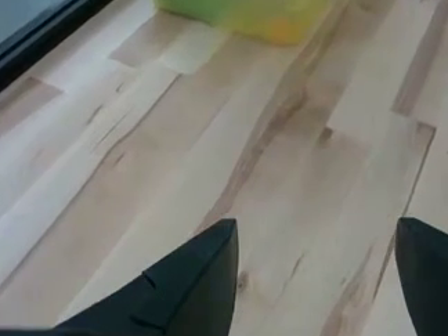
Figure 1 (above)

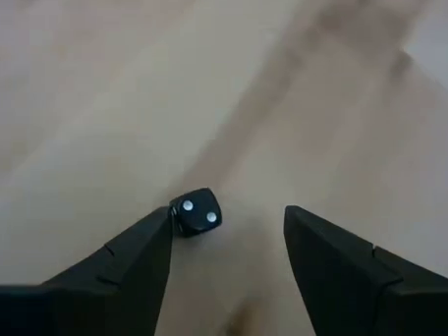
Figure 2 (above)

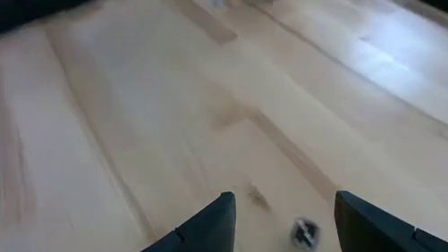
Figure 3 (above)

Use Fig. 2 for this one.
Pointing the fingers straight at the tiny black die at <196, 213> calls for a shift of 0.012 m left and 0.003 m up.
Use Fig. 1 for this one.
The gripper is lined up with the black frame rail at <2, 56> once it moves 0.261 m left and 0.004 m up.
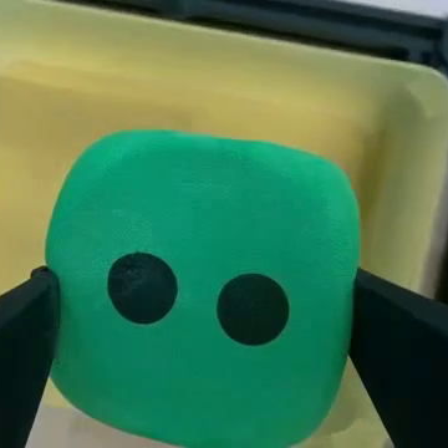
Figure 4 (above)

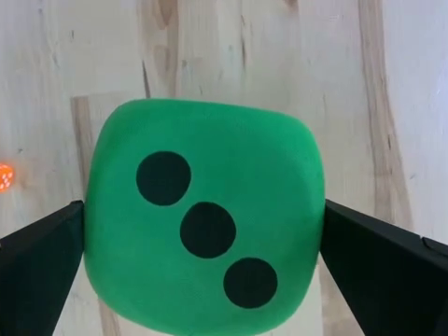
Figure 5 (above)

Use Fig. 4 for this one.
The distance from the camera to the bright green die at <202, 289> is 0.098 m.
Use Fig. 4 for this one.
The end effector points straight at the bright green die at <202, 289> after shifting 0.003 m left and 0.006 m up.
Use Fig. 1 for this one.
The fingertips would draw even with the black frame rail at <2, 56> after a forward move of 0.308 m.
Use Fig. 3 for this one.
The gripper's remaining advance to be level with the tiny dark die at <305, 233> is 0.054 m.
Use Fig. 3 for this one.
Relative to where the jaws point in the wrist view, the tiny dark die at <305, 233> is 0.048 m down.
